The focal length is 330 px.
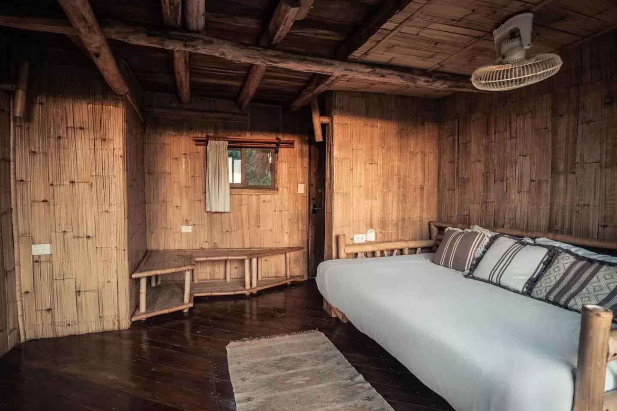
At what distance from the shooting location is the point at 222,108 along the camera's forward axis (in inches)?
171

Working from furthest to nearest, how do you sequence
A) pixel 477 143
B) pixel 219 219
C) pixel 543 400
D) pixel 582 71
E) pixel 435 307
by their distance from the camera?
pixel 219 219 > pixel 477 143 > pixel 582 71 > pixel 435 307 > pixel 543 400

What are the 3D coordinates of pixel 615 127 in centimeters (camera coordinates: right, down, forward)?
(207, -53, 223)

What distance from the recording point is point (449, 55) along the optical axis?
2.66 metres

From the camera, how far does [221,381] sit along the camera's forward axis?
223 centimetres

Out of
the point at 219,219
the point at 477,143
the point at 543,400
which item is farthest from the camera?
the point at 219,219

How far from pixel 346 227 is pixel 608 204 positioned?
2.11 meters

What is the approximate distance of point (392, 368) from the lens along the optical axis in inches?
94.0

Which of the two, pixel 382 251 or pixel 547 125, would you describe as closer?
pixel 547 125

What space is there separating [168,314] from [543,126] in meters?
3.85

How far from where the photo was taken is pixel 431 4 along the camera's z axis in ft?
6.26

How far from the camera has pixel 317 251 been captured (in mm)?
4898

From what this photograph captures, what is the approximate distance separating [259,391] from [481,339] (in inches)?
53.3

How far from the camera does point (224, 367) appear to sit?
2.40 meters

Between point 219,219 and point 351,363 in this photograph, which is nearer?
point 351,363

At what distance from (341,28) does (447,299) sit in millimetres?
2039

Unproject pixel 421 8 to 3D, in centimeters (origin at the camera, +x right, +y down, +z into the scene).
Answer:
(67, -116, 196)

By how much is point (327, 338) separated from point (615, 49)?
9.77ft

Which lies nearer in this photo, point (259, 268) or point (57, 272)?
point (57, 272)

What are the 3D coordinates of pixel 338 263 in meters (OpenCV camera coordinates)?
(0.29, 0.56, 3.20)

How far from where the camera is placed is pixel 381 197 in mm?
3707

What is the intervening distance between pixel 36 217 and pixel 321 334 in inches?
103

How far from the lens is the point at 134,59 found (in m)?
2.97
